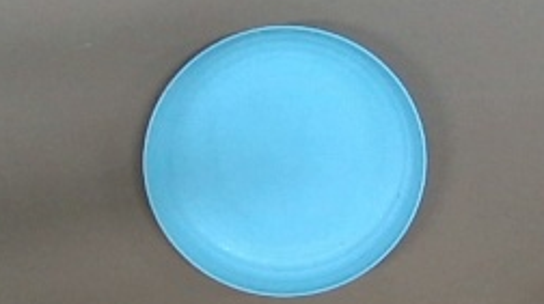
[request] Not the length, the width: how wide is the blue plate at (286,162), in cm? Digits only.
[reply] 20.4
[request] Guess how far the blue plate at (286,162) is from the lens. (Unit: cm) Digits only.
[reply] 60.6
